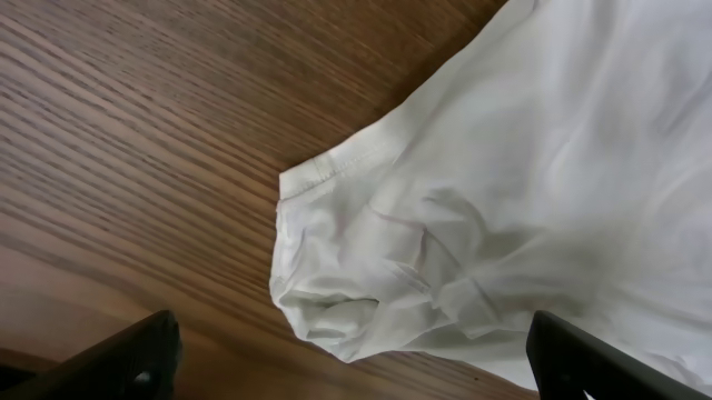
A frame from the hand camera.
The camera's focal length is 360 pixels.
**the depth at the garment near [510, 203]?**
192 mm.

**Tell me the sideways offset of the garment near [510, 203] relative to the end effector.**
Maybe 82 mm to the right.

